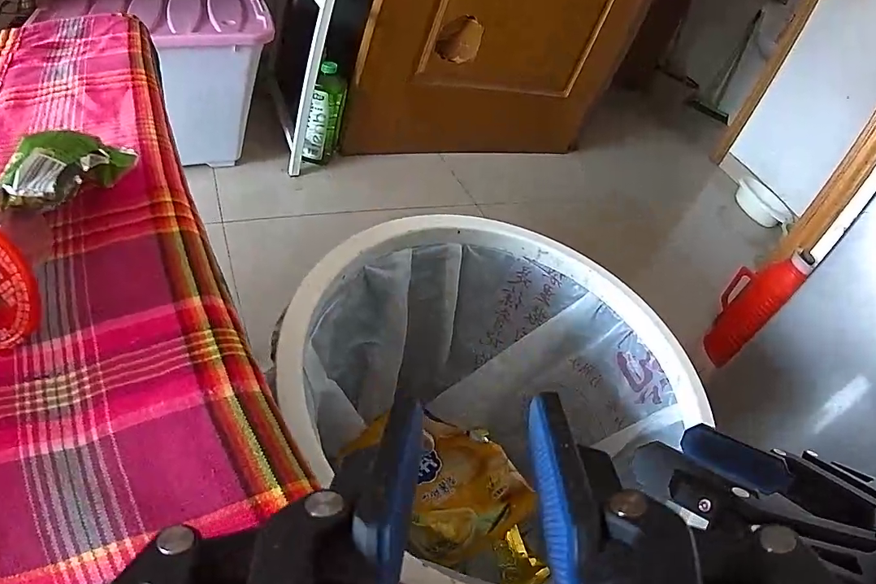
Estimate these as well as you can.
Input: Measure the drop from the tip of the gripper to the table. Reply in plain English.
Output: The drop is 3.4 centimetres.
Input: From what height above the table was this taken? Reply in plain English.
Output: It's 14.1 centimetres up.
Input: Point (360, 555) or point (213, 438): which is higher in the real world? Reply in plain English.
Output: Point (360, 555) is higher.
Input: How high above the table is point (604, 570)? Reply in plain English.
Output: It's 7.4 centimetres up.
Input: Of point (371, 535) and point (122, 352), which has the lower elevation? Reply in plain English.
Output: Point (122, 352) is lower.
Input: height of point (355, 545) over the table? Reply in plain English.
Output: It's 5.8 centimetres up.
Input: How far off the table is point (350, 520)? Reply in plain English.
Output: It's 5.8 centimetres up.
